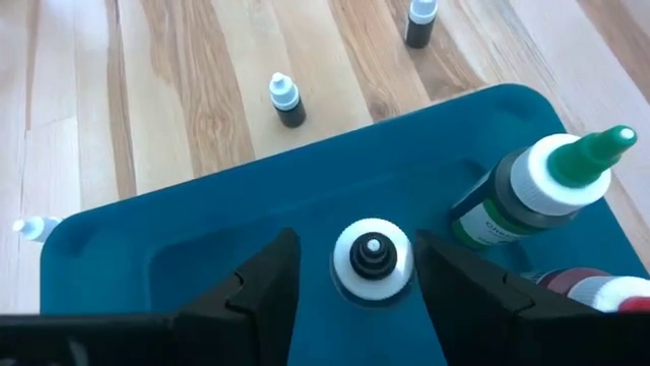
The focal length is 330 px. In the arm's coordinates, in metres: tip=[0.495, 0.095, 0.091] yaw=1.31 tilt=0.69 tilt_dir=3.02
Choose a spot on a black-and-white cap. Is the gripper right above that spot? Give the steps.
Black-and-white cap: pixel (373, 258)
Spot straight below the gripper: (358, 241)
Error right in the image ≈ 0.005 m
Error up in the image ≈ -0.006 m
Image right, in the arm's axes = (cos(yaw), sin(yaw)) = (cos(1.31), sin(1.31)) = (0.258, 0.966)
Image up, in the arm's axes = (-sin(yaw), cos(yaw)) = (-0.966, 0.258)
Move = error right × image right + error up × image up = 0.005 × (0.258, 0.966) + (-0.006) × (-0.966, 0.258) = (0.007, 0.003) m
Target = tip + move = (0.495, 0.095) + (0.007, 0.003) = (0.502, 0.098) m
Distance to move = √(0.007² + 0.003²) = 0.008 m
Lined up (within 0.02 m)? 0.008 < 0.02, so yes
